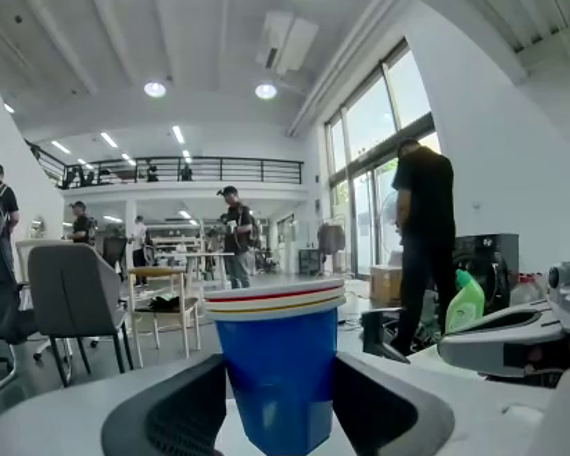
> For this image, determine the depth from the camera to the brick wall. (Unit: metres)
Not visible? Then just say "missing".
missing
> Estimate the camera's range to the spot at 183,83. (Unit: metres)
The spot at 183,83 appears at a camera distance of 5.11 meters.
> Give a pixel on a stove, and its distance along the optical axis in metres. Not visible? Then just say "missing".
missing
